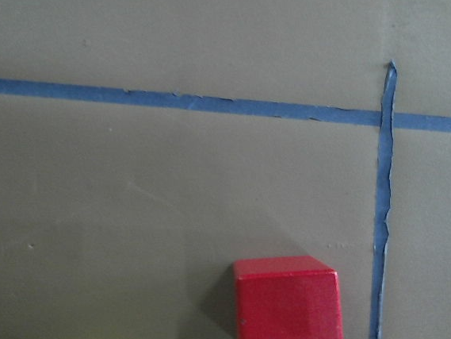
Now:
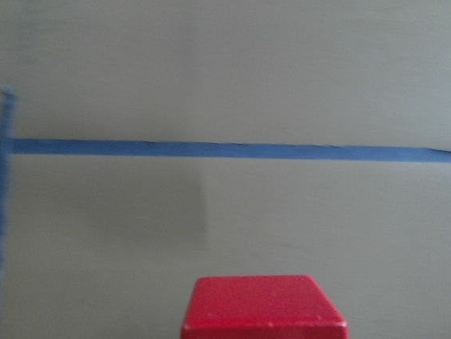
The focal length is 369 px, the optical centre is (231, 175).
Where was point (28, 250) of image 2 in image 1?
[408, 226]
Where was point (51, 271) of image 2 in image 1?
[430, 249]
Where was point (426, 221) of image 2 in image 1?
out of view
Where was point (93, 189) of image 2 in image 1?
out of view
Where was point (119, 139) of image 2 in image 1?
out of view
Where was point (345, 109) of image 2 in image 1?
out of view
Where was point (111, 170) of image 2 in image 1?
out of view
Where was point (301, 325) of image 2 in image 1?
moved
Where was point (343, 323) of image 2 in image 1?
moved
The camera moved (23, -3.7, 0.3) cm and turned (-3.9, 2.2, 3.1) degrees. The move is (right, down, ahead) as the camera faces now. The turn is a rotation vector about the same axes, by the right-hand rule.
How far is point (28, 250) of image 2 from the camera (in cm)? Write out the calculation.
Match in image 1: (408, 226)
Lens distortion: small
With the camera's turn undone = (408, 226) rotated by (3.9, -2.2, -3.1) degrees = (392, 191)
Shift in x = 392 - 28 = 364 px
Pixels from centre = 392 - 231 = 161 px
Depth = (focal length × move right - pixels from centre × move ahead) / shift = (369 × 23 - 161 × 0.3) / 364 = (8487 - 48.3) / 364 = 8438.7 / 364 = 23.2 cm
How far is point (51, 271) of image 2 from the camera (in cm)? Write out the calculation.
Match in image 1: (430, 249)
Lens distortion: small
With the camera's turn undone = (430, 249) rotated by (3.9, -2.2, -3.1) degrees = (413, 212)
Shift in x = 413 - 51 = 362 px
Pixels from centre = 413 - 231 = 182 px
Depth = (focal length × move right - pixels from centre × move ahead) / shift = (369 × 23 - 182 × 0.3) / 362 = (8487 - 54.6) / 362 = 8432.4 / 362 = 23.3 cm
